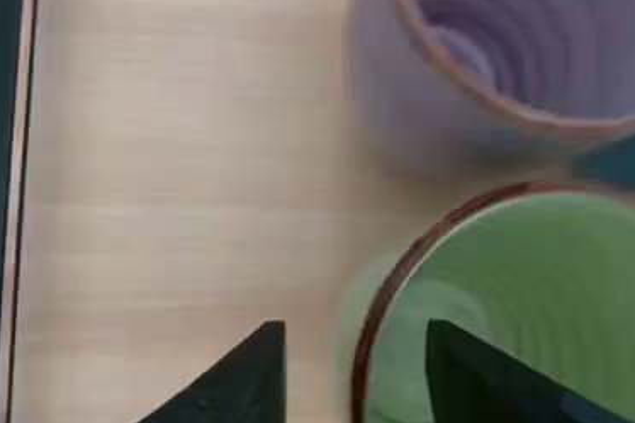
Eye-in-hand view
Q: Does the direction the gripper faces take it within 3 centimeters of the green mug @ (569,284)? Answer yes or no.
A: no
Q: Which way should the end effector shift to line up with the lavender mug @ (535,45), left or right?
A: right
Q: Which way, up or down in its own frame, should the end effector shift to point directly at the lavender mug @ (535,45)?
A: up
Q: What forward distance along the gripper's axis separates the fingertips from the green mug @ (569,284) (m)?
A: 0.029 meters
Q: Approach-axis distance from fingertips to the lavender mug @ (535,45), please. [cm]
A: 9.5 centimeters
